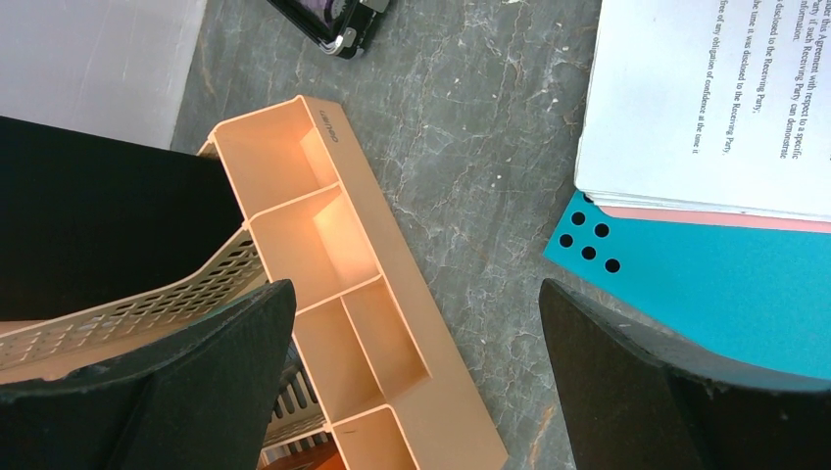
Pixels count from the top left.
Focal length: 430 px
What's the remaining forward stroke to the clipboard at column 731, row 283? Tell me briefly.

0.035 m ahead.

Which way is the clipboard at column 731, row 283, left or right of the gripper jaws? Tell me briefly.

Right, judging by the image.

